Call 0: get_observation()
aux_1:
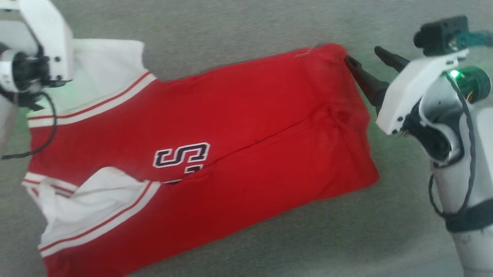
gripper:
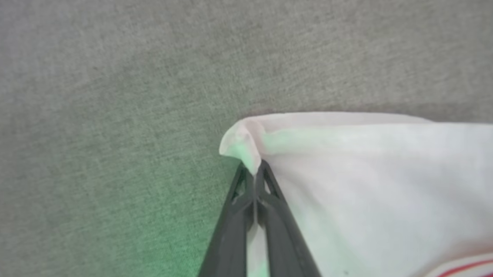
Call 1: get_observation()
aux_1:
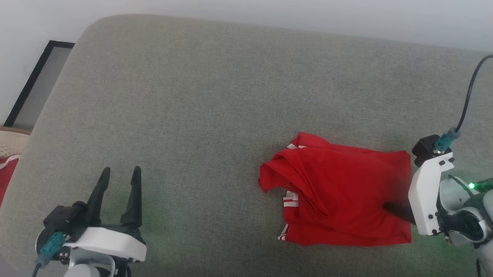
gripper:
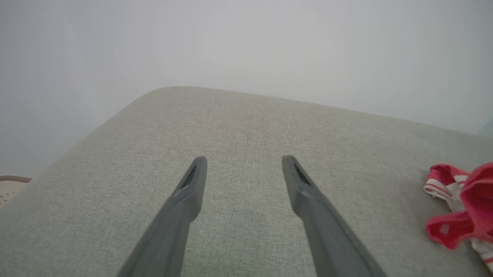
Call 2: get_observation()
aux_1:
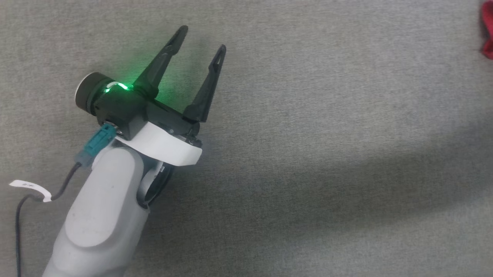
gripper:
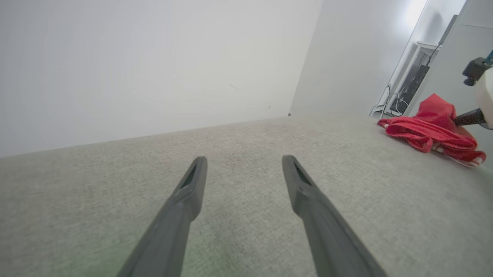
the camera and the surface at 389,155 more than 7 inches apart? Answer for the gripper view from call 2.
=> yes
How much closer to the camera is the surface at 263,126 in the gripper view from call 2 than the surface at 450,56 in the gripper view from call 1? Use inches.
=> 8.1 inches
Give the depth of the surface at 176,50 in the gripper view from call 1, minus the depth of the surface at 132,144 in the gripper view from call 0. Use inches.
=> 18.6 inches
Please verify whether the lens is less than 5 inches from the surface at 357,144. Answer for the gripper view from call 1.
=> no
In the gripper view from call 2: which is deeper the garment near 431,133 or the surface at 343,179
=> the garment near 431,133
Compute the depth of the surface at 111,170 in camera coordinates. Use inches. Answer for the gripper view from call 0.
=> 4.6 inches
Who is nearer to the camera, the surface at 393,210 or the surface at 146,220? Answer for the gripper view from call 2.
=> the surface at 146,220
